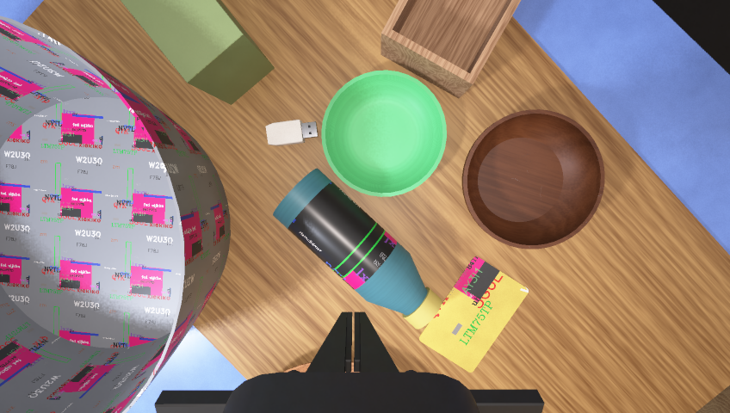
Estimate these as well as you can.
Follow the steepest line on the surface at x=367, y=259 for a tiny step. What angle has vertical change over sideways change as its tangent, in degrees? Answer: 8
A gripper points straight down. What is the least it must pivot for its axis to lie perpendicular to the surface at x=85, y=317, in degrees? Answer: 0
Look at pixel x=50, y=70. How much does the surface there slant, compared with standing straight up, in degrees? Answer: 11
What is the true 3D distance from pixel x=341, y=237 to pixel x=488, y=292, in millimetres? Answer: 137
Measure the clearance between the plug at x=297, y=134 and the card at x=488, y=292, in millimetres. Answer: 161
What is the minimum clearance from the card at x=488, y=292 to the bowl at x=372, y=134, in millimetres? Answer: 78
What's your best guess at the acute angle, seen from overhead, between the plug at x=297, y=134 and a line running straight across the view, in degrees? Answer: 7
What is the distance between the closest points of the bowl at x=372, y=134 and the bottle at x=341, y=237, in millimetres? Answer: 6
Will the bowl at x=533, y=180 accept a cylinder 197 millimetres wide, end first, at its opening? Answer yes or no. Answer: no
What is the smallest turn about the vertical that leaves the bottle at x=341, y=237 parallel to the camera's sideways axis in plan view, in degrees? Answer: 43
